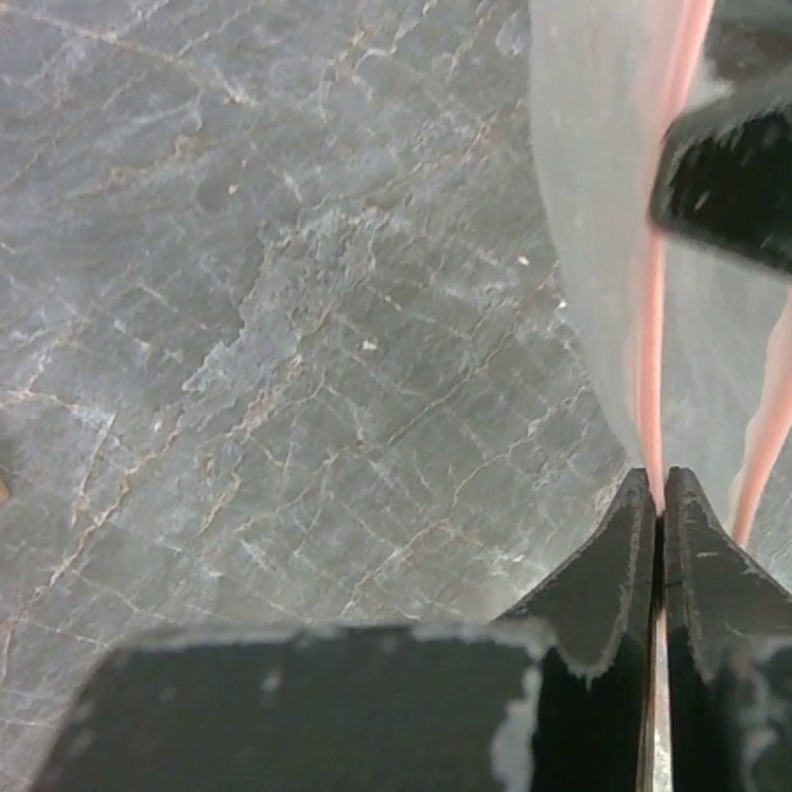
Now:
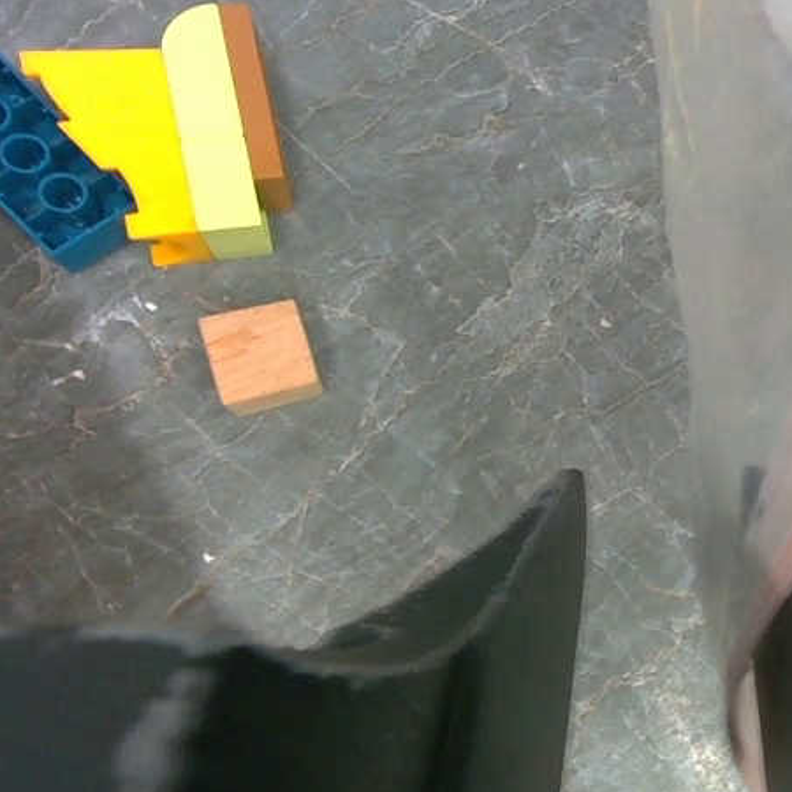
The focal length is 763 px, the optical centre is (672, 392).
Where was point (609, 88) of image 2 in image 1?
[327, 88]
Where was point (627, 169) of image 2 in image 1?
[365, 173]
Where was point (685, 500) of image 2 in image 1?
[503, 521]
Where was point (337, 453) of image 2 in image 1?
[42, 564]
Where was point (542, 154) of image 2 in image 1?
[257, 171]
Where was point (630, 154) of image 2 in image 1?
[366, 155]
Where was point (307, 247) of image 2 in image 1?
out of view
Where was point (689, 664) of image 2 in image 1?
hidden
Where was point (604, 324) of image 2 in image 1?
[368, 347]
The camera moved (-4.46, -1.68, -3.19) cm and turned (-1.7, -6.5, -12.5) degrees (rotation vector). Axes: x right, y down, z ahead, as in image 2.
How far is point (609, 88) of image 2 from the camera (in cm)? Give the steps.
Match in image 1: (327, 88)
Lens distortion: small
With the camera's turn undone = (327, 88) rotated by (1.7, 6.5, 12.5) degrees = (495, 17)
Disparity in x = 495 - 609 = -114 px
Pixels from centre = 495 - 672 = -177 px
Depth = (focal length · move right - pixels from centre · move ahead) / disparity = (763 · (-4.46) - (-177) · (-3.19)) / (-114) = (-3402.98 - 564.63) / (-114) = -3967.61 / (-114) = 34.8 cm
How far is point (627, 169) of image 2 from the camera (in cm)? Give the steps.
Match in image 1: (365, 173)
Lens distortion: small
With the camera's turn undone = (365, 173) rotated by (1.7, 6.5, 12.5) degrees = (513, 106)
Disparity in x = 513 - 627 = -114 px
Pixels from centre = 513 - 672 = -159 px
Depth = (focal length · move right - pixels from centre · move ahead) / disparity = (763 · (-4.46) - (-159) · (-3.19)) / (-114) = (-3402.98 - 507.21) / (-114) = -3910.19 / (-114) = 34.3 cm
